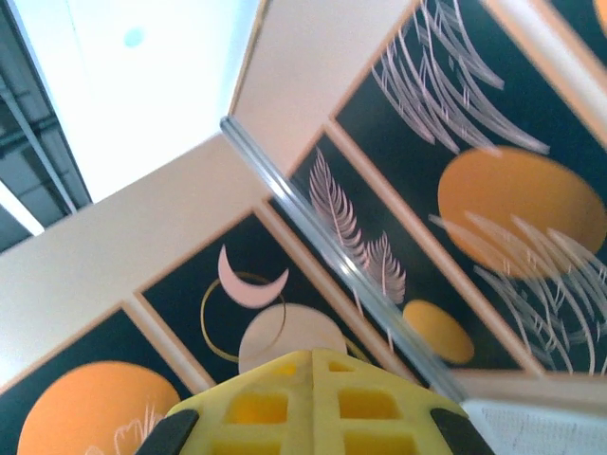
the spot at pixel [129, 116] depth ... 101 inches.
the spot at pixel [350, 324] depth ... 35 inches.
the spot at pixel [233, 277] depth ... 33 inches.
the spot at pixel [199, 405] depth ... 3 inches.
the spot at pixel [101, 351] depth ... 28 inches.
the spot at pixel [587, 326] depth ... 22 inches.
